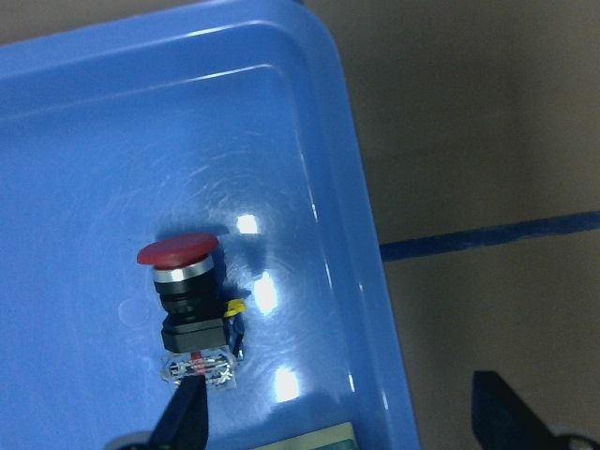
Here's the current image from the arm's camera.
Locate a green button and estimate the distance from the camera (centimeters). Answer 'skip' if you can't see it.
skip
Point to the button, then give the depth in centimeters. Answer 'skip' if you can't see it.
[189, 298], 20.9 cm
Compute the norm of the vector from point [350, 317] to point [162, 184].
around 12.0 cm
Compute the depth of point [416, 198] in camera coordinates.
around 23.4 cm
